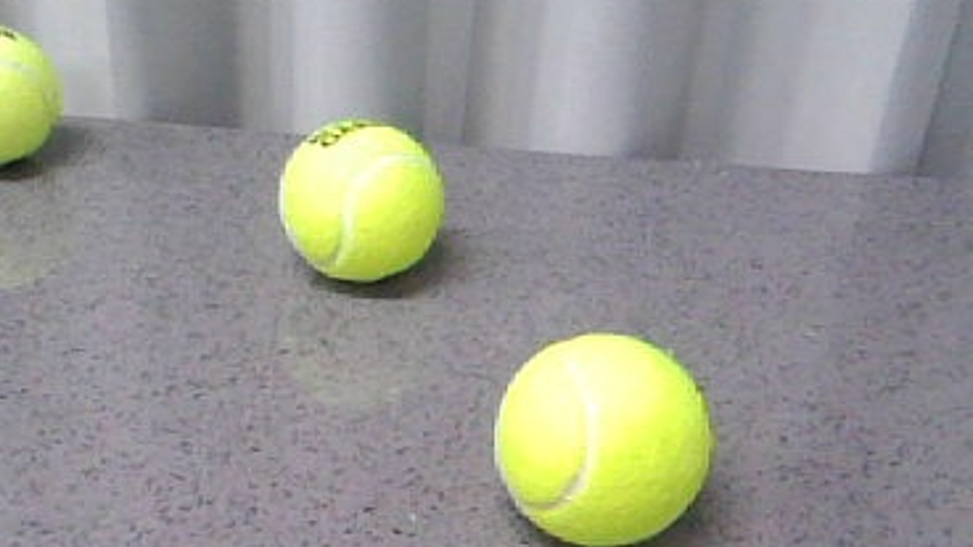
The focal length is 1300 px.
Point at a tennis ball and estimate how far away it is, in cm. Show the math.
Position in the image: (601, 432)
Opposite edges: (495, 439), (712, 439)
Apparent span = 712 − 495 = 217 px
Real span ≈ 6.5 cm
Distance from the camera = focal length × real span ÷ apparent span = 1300 × 6.5 ÷ 217 = 38.9 cm
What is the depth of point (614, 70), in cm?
65.6
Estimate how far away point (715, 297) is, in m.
0.556
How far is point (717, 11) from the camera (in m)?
0.662
